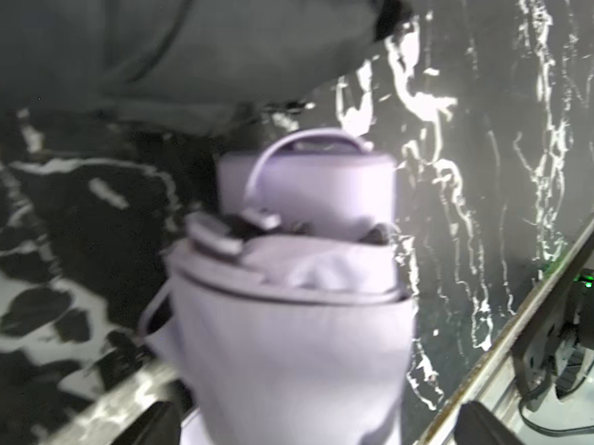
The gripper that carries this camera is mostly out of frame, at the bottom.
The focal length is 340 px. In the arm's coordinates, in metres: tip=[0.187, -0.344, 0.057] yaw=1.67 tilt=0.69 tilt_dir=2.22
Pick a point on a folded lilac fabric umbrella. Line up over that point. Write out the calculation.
Folded lilac fabric umbrella: at (291, 351)
Going straight down, the gripper lands at: (320, 419)
Gap right in the picture ~ -0.014 m
Gap up in the picture ~ 0.028 m
Picture right, in the arm's axes = (cos(yaw), sin(yaw)) = (cos(1.67), sin(1.67)) = (-0.099, 0.995)
Picture up, in the arm's axes = (-sin(yaw), cos(yaw)) = (-0.995, -0.099)
Move = gap right * picture right + gap up * picture up = -0.014 * (-0.099, 0.995) + 0.028 * (-0.995, -0.099) = (-0.026, -0.017) m
New position = tip + move = (0.187, -0.344) + (-0.026, -0.017) = (0.161, -0.361) m
Length of the move = sqrt((-0.026)**2 + (-0.017)**2) = 0.031 m
Lined up already (within 0.02 m)? 0.031 >= 0.02, so no
